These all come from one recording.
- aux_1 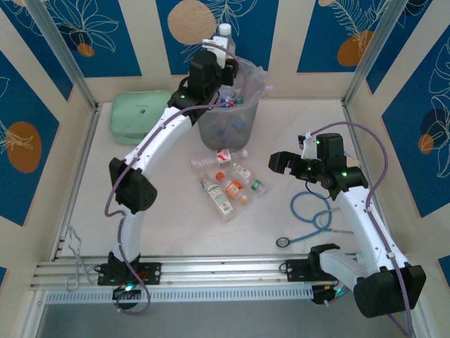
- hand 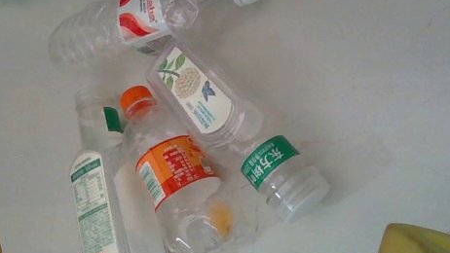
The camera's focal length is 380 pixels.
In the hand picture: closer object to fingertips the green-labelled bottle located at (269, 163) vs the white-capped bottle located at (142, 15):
The green-labelled bottle.
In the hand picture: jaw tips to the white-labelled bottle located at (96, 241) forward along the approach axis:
155 millimetres.
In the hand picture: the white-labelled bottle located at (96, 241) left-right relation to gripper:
Left.
